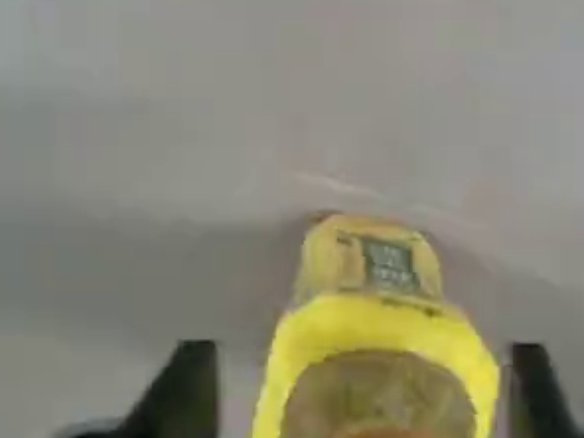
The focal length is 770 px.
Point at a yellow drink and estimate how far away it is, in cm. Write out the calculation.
Position in the image: (371, 360)
Edge pixels: (261, 383), (492, 434)
Span in the image = √((492 − 261)² + (434 − 383)²) = 237 px
Actual span ≈ 5.5 cm
Depth = focal length × actual span / span in the image = 770 × 5.5 / 237 = 17.9 cm
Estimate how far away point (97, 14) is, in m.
0.349
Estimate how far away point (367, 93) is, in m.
0.357
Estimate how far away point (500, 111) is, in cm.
36.1
